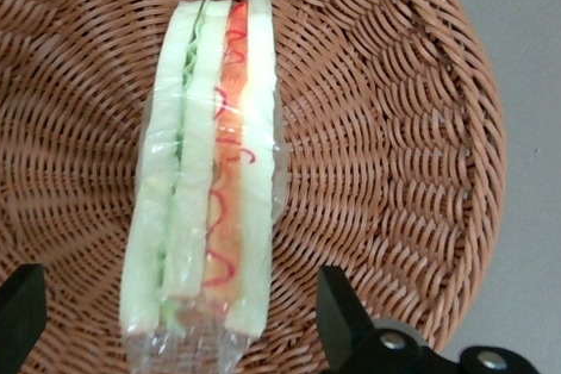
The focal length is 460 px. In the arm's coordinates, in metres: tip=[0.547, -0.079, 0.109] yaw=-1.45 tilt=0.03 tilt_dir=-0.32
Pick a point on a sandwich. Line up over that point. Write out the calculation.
Sandwich: at (204, 179)
Going straight down, the gripper lands at: (184, 273)
Error right in the image ≈ 0.007 m
Error up in the image ≈ 0.033 m
Image right, in the arm's axes = (cos(yaw), sin(yaw)) = (cos(-1.45), sin(-1.45)) = (0.121, -0.993)
Image up, in the arm's axes = (-sin(yaw), cos(yaw)) = (0.993, 0.121)
Move = error right · image right + error up · image up = 0.007 · (0.121, -0.993) + 0.033 · (0.993, 0.121) = (0.034, -0.003) m
New position = tip + move = (0.547, -0.079) + (0.034, -0.003) = (0.581, -0.082) m
Length of the move = √(0.034² + (-0.003)²) = 0.034 m
Lined up already (within 0.02 m)? 0.034 ≥ 0.02, so no
